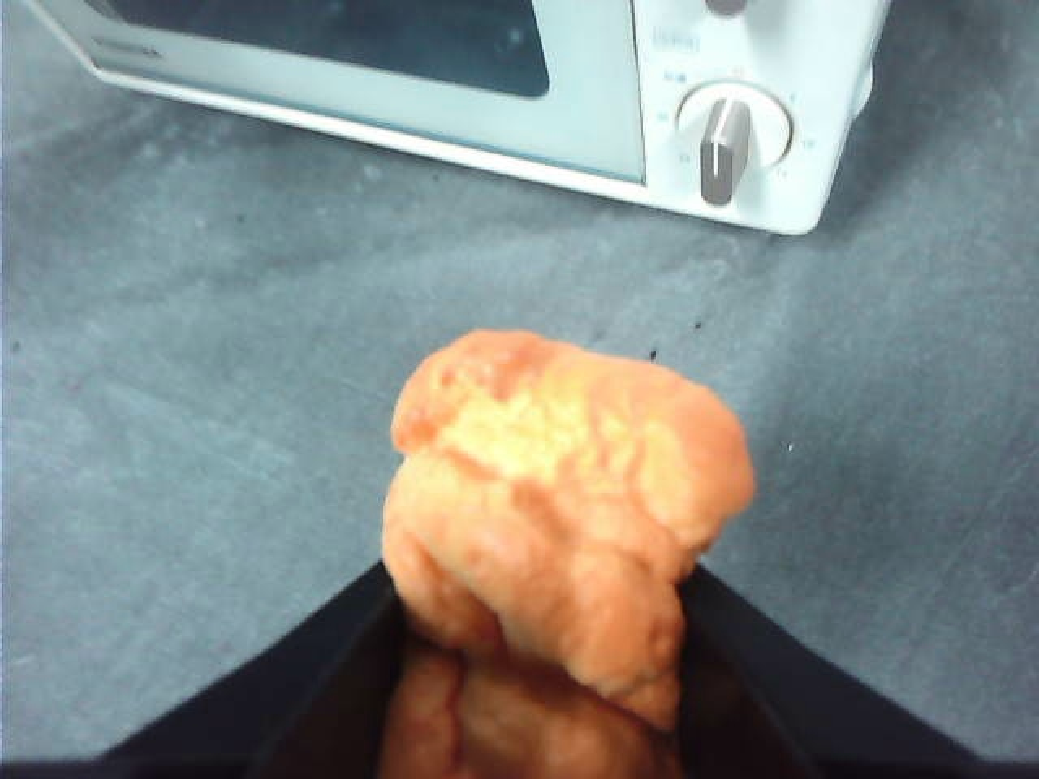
Operator: 2.9 centimetres wide hole, the lumpy golden-orange loaf at (569,477) pass or not
Robot: No.
